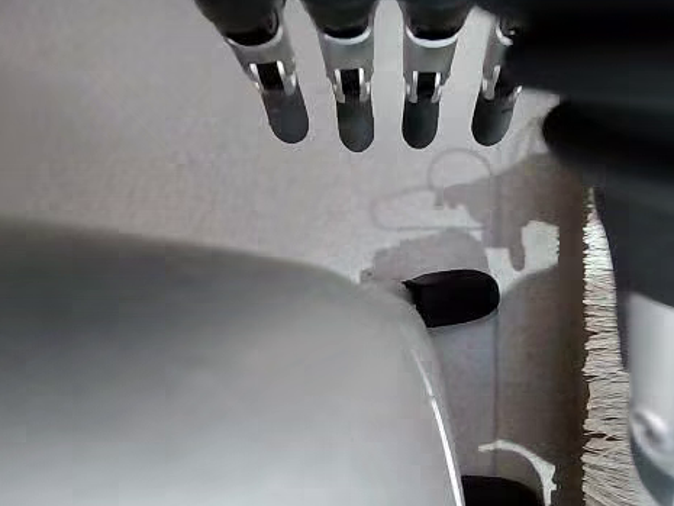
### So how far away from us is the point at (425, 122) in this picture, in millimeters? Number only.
215

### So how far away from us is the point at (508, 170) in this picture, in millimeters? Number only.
596

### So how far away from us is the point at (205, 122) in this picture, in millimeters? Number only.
660

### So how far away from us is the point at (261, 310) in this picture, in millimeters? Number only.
144

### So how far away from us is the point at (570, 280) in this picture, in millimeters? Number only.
567

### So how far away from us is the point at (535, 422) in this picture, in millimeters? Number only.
561

